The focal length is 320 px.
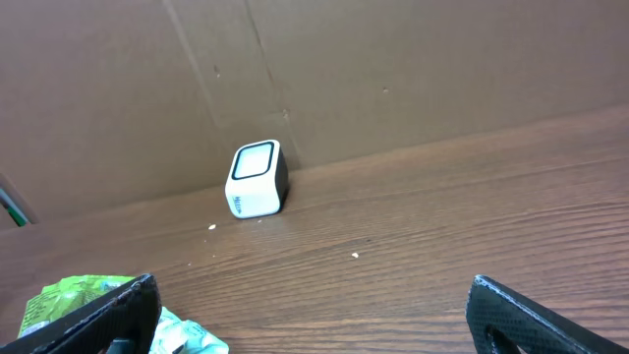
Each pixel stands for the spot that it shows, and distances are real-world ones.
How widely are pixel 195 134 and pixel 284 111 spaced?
0.669 feet

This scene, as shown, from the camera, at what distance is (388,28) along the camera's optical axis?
0.525 meters

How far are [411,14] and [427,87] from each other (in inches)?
4.85

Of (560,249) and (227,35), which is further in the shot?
(227,35)

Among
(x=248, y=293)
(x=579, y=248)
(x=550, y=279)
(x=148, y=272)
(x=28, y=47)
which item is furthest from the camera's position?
(x=28, y=47)

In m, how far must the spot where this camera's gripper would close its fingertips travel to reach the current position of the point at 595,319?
0.273

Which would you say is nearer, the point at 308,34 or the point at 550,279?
the point at 550,279

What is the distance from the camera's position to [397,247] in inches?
14.80

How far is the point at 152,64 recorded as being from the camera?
614 millimetres

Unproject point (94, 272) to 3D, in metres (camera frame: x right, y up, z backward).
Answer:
(-0.358, -0.161, -0.522)

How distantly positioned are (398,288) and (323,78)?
0.396 meters

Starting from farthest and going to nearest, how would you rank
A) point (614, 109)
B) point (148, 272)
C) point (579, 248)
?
1. point (614, 109)
2. point (148, 272)
3. point (579, 248)

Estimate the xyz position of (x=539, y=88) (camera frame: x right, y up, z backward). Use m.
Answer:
(0.385, 0.148, -0.535)

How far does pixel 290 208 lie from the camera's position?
52.9 centimetres

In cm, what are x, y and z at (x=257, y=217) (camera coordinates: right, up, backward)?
(-9.2, -7.1, -53.6)

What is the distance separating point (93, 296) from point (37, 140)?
572mm

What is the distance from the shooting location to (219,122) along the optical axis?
65.3cm

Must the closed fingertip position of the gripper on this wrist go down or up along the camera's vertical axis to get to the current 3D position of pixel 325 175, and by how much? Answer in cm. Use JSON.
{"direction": "up", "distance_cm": 3.5}

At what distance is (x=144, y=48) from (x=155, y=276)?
42.2 cm

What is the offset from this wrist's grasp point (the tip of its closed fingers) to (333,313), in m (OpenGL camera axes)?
(0.022, -0.102, -0.222)

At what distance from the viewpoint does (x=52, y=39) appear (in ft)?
2.029

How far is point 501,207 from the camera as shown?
384 millimetres

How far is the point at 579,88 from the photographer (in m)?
0.526

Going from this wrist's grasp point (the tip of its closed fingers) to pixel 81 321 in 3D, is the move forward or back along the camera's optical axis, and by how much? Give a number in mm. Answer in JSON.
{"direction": "back", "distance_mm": 29}

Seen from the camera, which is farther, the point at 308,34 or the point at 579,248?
the point at 308,34

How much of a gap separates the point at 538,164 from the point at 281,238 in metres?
0.375

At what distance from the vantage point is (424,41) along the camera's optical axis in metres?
0.527
